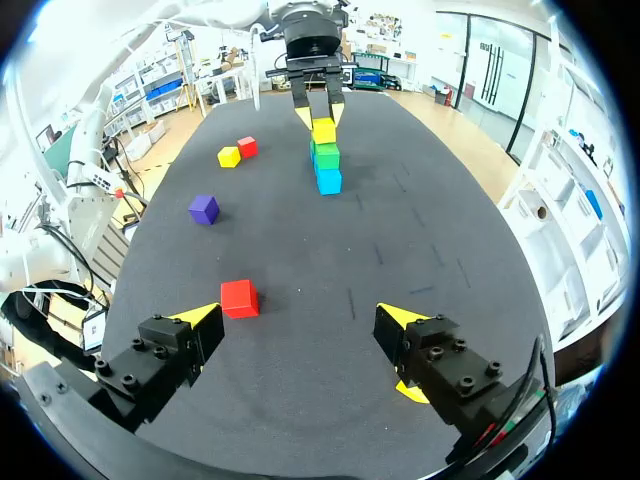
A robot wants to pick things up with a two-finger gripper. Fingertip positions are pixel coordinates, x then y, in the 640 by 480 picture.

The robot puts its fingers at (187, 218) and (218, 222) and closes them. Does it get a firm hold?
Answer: Yes

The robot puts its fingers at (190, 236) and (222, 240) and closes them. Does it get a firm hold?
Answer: No

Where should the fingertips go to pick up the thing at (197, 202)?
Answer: [[186, 213], [231, 206]]

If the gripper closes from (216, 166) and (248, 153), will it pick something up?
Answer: No

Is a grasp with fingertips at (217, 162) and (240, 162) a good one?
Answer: Yes

